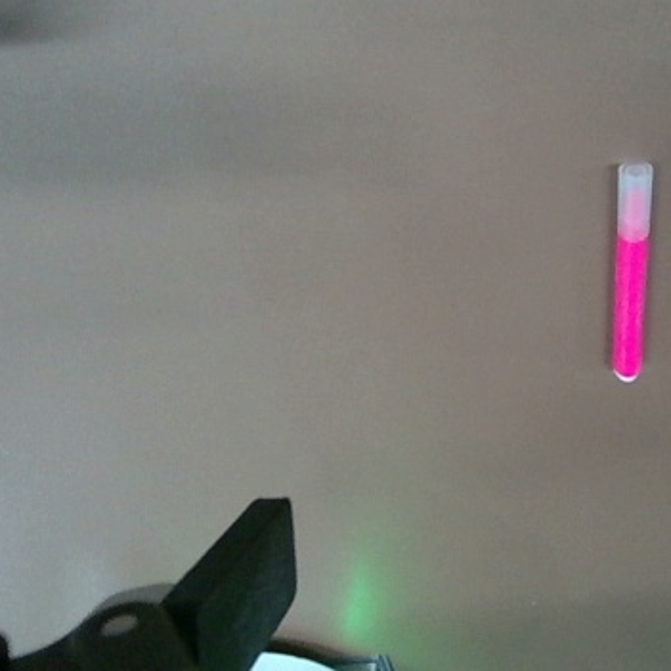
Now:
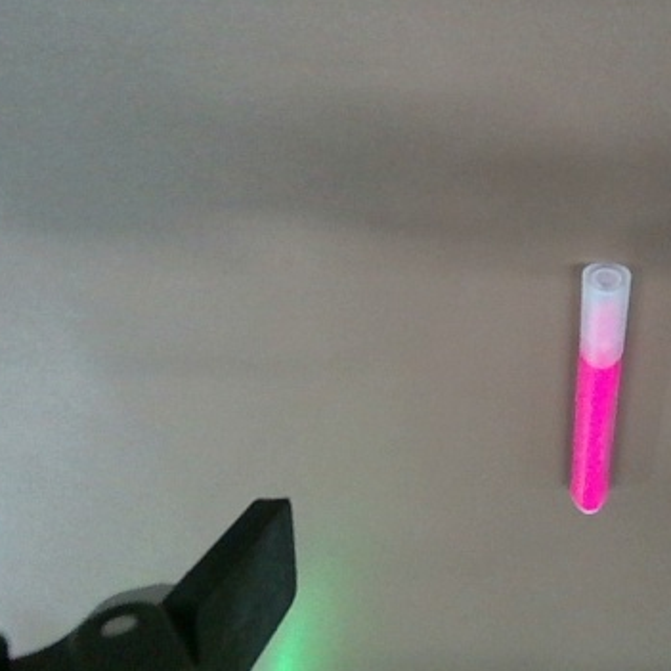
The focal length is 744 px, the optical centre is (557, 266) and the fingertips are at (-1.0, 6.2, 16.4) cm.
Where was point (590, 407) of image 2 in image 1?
[627, 278]
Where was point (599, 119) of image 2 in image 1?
[625, 52]
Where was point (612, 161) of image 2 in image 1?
[635, 82]
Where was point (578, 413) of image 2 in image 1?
[618, 286]
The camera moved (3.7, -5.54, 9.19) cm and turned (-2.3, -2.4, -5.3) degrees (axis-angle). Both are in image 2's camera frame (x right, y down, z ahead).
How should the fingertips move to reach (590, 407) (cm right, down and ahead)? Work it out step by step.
Match in image 1: (627, 278)
Lens distortion: small
With the camera's turn undone = (627, 278) rotated by (2.3, 2.4, 5.3) degrees = (659, 256)
Parallax in y = 256 - 407 = -151 px
Pixels from centre = 256 - 266 = -10 px
Depth = (focal length * move down - pixels from centre * move ahead) / parallax = (744 * (-5.54) - (-10) * 9.19) / (-151) = (-4121.76 - (-91.9)) / (-151) = -4029.86 / (-151) = 26.7 cm
Right of the camera = (x - centre x) * depth / focal length = (590 - 557) * 26.7 / 744 = 1.2 cm
Down from the camera = (y - centre y) * depth / focal length = (407 - 266) * 26.7 / 744 = 5.1 cm
Offset = (right, down, depth) - fingertips = (1.2, 5.1, 26.7) - (-1.0, 6.2, 16.4) = (2.2, -1.1, 10.3) cm
Between the fingers? no
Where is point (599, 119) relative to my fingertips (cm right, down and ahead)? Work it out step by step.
Match in image 1: (625, 52)
Lens distortion: small
With the camera's turn undone = (625, 52) rotated by (2.3, 2.4, 5.3) degrees = (679, 27)
Parallax in y = 27 - 119 = -92 px
Pixels from centre = 27 - 266 = -239 px
Depth = (focal length * move down - pixels from centre * move ahead) / parallax = (744 * (-5.54) - (-239) * 9.19) / (-92) = (-4121.76 - (-2196.41)) / (-92) = -1925.35 / (-92) = 20.9 cm
Right of the camera = (x - centre x) * depth / focal length = (599 - 557) * 20.9 / 744 = 1.2 cm
Down from the camera = (y - centre y) * depth / focal length = (119 - 266) * 20.9 / 744 = -4.1 cm
Offset = (right, down, depth) - fingertips = (1.2, -4.1, 20.9) - (-1.0, 6.2, 16.4) = (2.2, -10.3, 4.5) cm
Between the fingers? no
